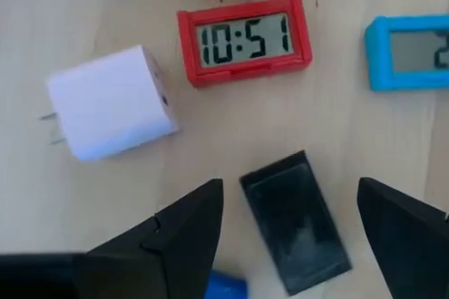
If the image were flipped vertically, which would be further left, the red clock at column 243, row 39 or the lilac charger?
the lilac charger

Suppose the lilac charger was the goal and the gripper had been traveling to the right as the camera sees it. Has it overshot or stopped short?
overshot

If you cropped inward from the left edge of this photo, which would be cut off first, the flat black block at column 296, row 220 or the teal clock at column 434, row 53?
the flat black block

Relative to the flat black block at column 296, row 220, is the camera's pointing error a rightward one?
no

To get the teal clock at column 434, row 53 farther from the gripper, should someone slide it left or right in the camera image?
right

